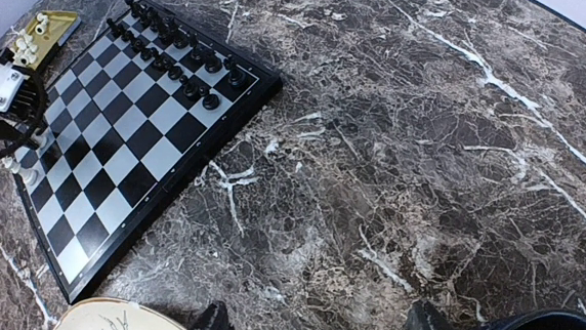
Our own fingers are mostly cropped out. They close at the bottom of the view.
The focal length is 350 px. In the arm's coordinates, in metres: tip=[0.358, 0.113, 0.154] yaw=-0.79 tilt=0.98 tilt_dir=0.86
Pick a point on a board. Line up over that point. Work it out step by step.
Board: pixel (128, 137)
Spot straight below the gripper: (346, 323)
Error right in the picture ~ -0.199 m
Error up in the picture ~ 0.154 m
Picture right, in the arm's axes = (cos(yaw), sin(yaw)) = (cos(-0.79), sin(-0.79)) = (0.704, -0.710)
Picture up, in the arm's axes = (-sin(yaw), cos(yaw)) = (0.710, 0.704)
Move = error right * picture right + error up * picture up = -0.199 * (0.704, -0.710) + 0.154 * (0.710, 0.704) = (-0.031, 0.250) m
New position = tip + move = (0.358, 0.113) + (-0.031, 0.250) = (0.327, 0.363) m
Length of the move = sqrt((-0.031)**2 + 0.250**2) = 0.252 m
Lined up to begin with (within 0.02 m)? 0.252 >= 0.02, so no
